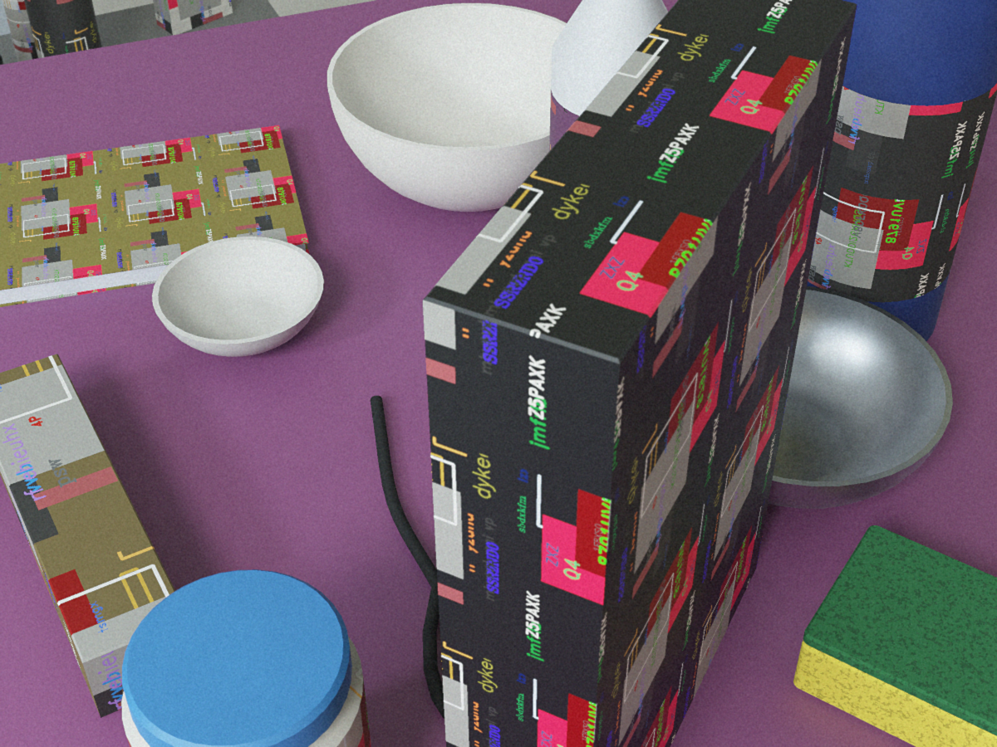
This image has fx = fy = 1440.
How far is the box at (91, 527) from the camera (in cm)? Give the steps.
True size ~ 4.6 cm
Endpoints: (32, 552), (135, 510)
Size in the image = sqrt((135 - 32)**2 + (552 - 510)**2) = 111 px
Depth = focal length * true size / size in the image = 1440 * 4.6 / 111 = 59.7 cm
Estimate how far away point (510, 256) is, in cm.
36.6
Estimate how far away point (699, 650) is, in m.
0.577
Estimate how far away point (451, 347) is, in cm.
36.0
